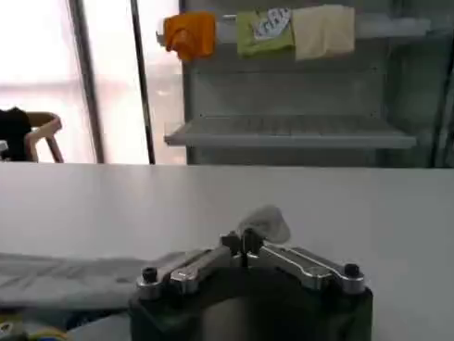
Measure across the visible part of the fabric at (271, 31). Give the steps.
True size ≈ 17.6 cm
Opposite edges: (237, 35), (291, 29)
Size in pixels = √((291 − 237)² + (35 − 29)²) = 54 px
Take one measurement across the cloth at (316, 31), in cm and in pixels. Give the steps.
True size ≈ 18.9 cm
Opposite edges: (294, 34), (354, 28)
Size in pixels = √((354 − 294)² + (34 − 28)²) = 60 px
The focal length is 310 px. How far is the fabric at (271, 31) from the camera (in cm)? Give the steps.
Depth = focal length × true size / size in pixels = 310 × 17.6 / 54 = 101.0 cm
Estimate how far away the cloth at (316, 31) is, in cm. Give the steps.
Depth = focal length × true size / size in pixels = 310 × 18.9 / 60 = 97.7 cm
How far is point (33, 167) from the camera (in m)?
0.671
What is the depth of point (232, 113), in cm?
150.0
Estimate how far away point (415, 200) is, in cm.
44.7
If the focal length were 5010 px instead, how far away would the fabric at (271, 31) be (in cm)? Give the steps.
Depth = focal length × true size / size in pixels = 5010 × 17.6 / 54 = 1632.9 cm
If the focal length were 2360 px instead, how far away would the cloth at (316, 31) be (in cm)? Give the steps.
Depth = focal length × true size / size in pixels = 2360 × 18.9 / 60 = 743.4 cm
